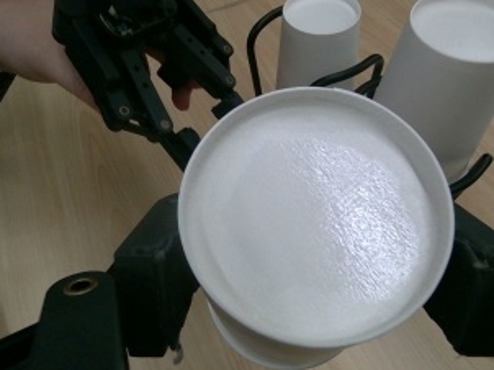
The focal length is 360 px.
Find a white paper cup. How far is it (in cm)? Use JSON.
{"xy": [319, 30], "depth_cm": 23.8}
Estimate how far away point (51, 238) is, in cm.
33.4
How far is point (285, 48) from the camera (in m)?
0.257
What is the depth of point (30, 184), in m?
0.366
